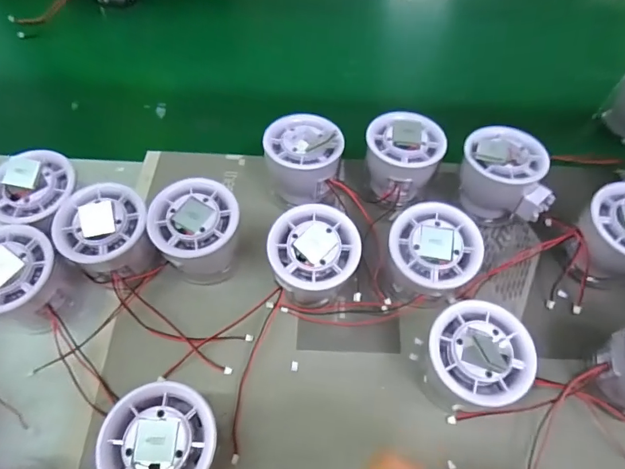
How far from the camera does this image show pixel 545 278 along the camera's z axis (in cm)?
32.0

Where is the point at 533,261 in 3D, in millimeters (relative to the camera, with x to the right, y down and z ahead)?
(164, 20, 325)

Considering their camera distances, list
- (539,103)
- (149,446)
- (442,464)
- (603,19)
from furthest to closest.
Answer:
(539,103) → (603,19) → (442,464) → (149,446)

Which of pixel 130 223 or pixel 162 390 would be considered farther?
pixel 130 223

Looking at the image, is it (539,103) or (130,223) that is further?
(539,103)

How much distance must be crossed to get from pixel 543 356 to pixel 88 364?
30.2 centimetres

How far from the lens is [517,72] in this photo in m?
0.853

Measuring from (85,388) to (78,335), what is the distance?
0.036 metres

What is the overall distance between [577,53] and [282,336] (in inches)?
33.80

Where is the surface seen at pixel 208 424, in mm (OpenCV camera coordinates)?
(-54, 99, 227)

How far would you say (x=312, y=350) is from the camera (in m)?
0.297

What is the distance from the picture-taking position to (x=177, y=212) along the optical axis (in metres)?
0.282

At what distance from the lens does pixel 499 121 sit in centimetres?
89.6

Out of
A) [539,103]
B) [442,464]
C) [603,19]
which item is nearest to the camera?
[442,464]

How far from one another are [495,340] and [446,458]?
0.081 meters

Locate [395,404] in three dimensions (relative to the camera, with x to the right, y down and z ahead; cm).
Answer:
(5.3, 11.0, 28.2)

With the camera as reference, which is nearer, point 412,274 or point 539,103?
point 412,274

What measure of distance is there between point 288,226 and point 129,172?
18.4cm

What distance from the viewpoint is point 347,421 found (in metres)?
0.276

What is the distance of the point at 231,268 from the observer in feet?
1.087

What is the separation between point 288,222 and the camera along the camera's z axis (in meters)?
0.281

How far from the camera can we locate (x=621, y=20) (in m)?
0.787

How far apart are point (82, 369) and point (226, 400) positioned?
94mm
